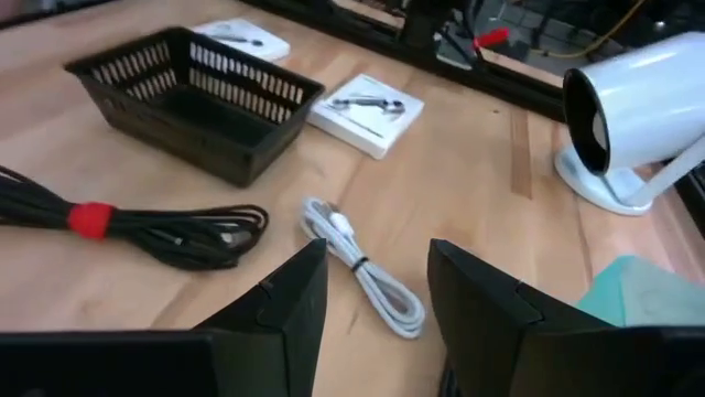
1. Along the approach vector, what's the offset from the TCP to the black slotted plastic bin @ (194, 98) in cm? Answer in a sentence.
The approach-axis offset between the TCP and the black slotted plastic bin is 24.9 centimeters.
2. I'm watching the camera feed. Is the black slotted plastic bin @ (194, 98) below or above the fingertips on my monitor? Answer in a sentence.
In the 2D image, the black slotted plastic bin @ (194, 98) is above the fingertips.
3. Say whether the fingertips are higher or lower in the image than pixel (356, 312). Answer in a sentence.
In the image, the fingertips appear higher than pixel (356, 312).
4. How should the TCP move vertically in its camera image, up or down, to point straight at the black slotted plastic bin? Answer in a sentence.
Going by the hand-eye camera, the hand must shift toward the black slotted plastic bin up.
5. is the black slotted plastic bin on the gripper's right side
Nope
